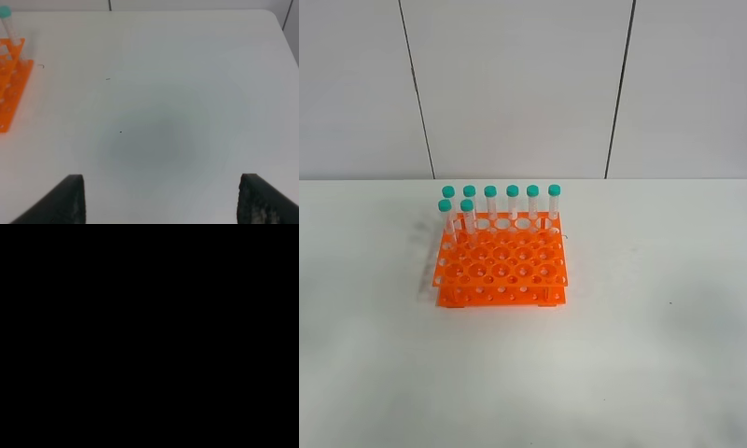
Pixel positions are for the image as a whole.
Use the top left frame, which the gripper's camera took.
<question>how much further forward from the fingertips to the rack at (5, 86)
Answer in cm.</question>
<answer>Still 33.0 cm.</answer>
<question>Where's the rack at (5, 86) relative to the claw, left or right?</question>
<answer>Confirmed: left.</answer>
